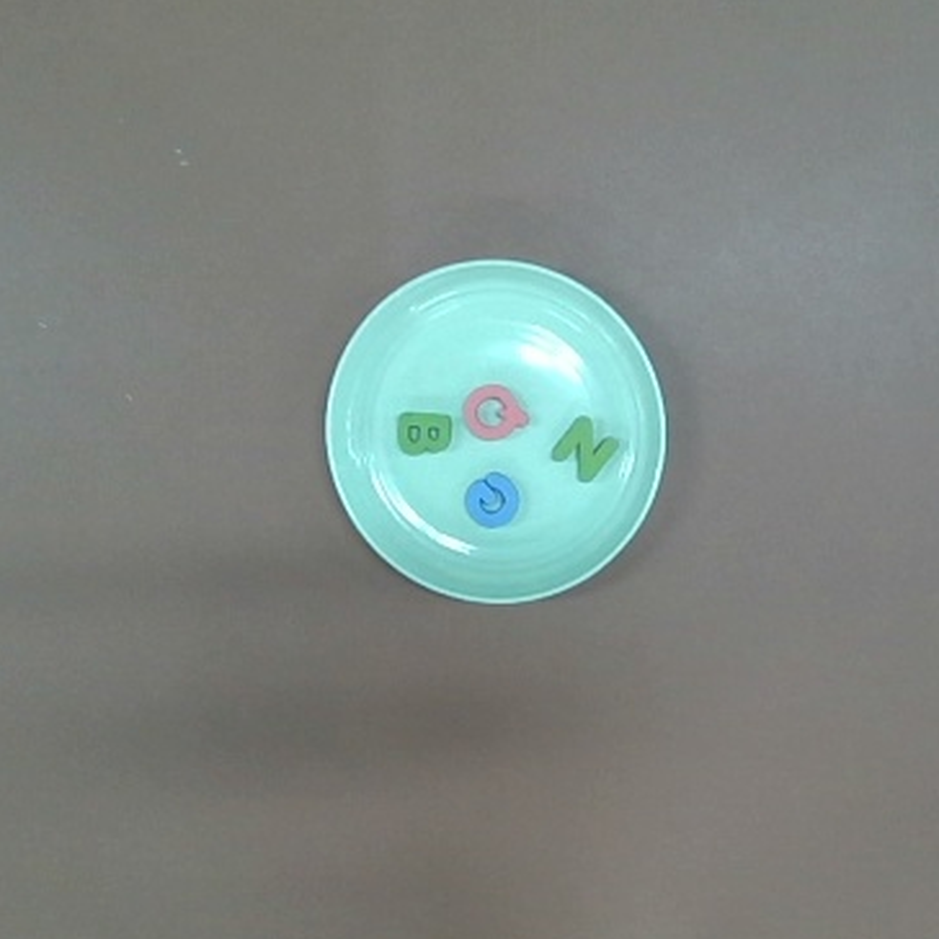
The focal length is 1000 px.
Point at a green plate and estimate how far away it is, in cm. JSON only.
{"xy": [494, 424], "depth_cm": 60.3}
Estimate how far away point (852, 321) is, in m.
0.593
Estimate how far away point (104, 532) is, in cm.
62.1
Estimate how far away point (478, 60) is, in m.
0.563
